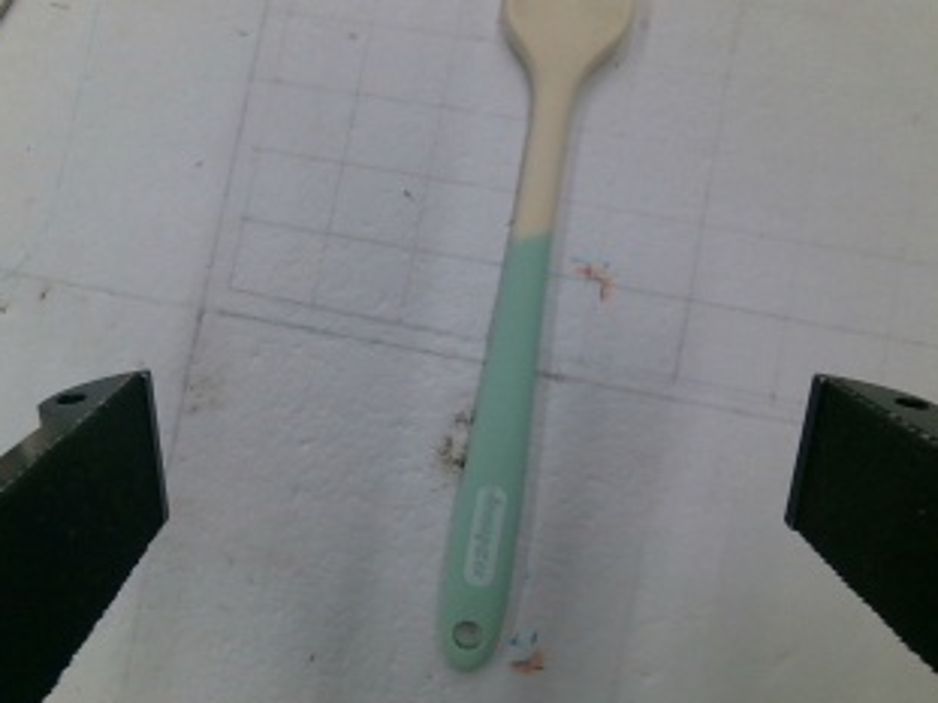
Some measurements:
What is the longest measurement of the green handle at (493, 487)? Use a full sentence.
The real-world length of the green handle at (493, 487) comes to approximately 4.4 in.
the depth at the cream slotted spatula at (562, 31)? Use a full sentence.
The depth of the cream slotted spatula at (562, 31) is 6.8 in.
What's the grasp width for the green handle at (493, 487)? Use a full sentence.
To fit around the green handle at (493, 487), the fingers should spread 0.6 in.
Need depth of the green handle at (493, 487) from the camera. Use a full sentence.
The green handle at (493, 487) is at a depth of 6.5 in.
